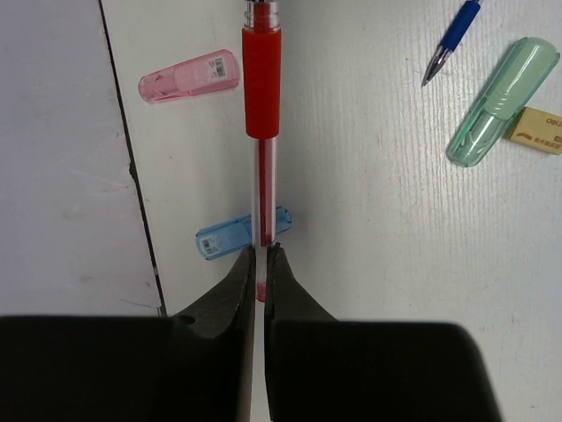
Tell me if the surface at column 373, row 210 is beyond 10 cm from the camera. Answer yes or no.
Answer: Yes.
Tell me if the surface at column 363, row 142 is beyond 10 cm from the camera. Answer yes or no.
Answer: Yes.
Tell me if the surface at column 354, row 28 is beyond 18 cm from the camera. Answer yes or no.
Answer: Yes.
